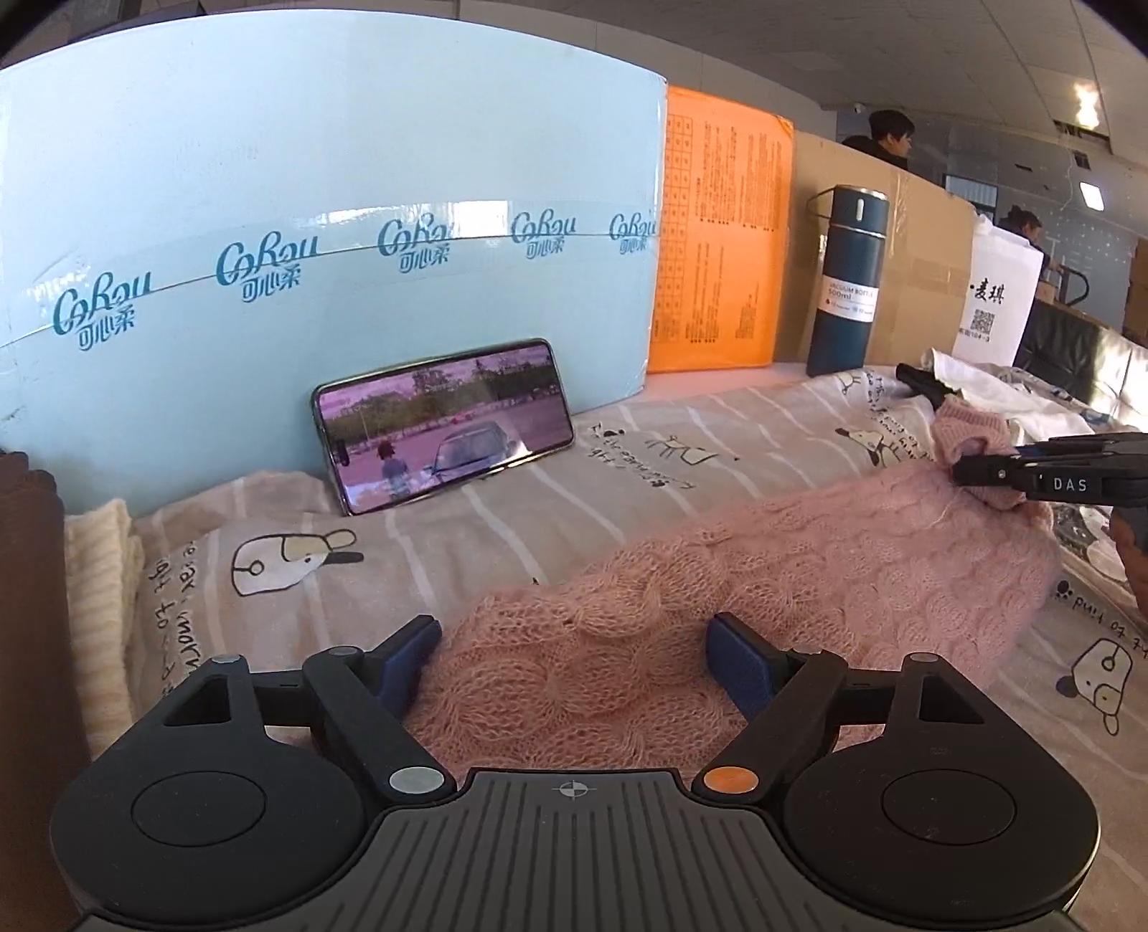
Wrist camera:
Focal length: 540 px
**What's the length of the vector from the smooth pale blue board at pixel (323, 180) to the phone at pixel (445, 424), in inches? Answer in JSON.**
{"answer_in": 6.2}

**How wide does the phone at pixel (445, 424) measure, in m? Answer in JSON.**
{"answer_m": 0.075}

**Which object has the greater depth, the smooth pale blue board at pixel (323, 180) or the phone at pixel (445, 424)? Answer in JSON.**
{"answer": "phone"}

